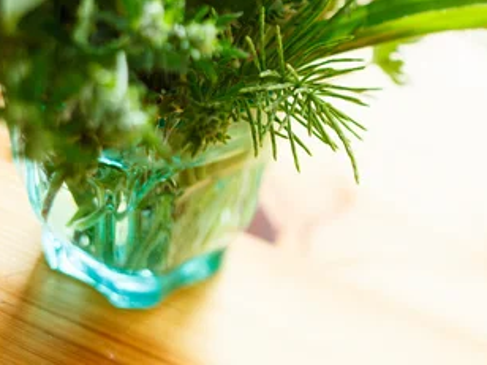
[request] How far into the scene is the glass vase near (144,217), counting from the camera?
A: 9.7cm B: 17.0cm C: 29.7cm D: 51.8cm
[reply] D
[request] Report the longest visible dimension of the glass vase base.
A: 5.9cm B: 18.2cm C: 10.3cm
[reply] A
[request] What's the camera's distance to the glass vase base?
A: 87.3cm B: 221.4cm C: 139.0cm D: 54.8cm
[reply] D
